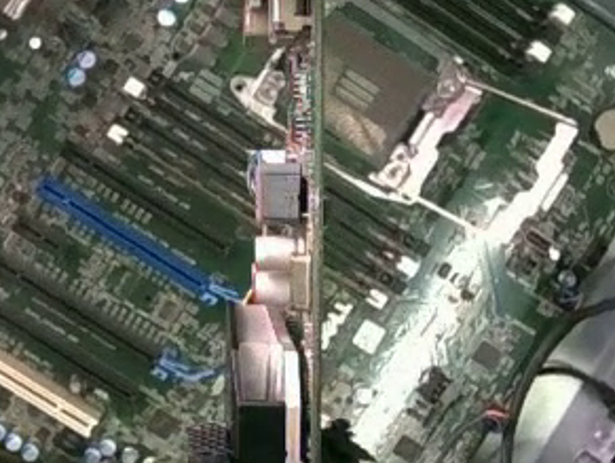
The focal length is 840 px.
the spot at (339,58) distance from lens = 39.1cm
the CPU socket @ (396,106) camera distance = 39.6cm
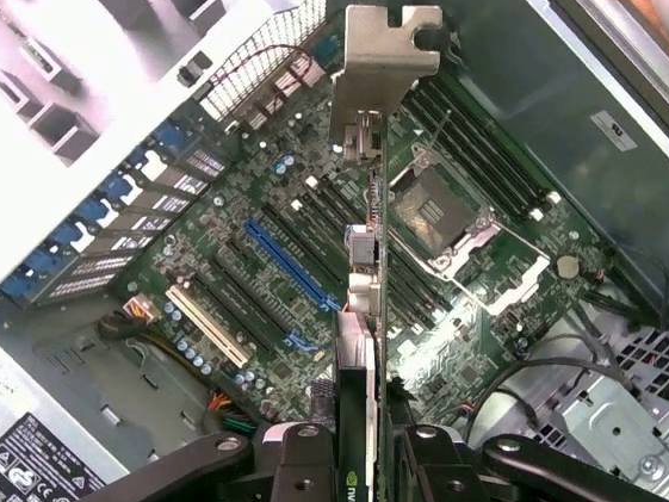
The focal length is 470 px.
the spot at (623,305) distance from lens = 41.2cm
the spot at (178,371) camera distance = 38.2cm
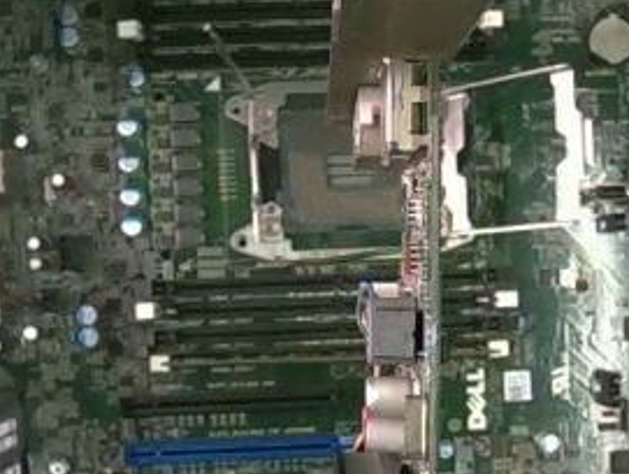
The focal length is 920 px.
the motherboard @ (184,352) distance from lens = 38.7cm
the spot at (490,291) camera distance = 38.9cm
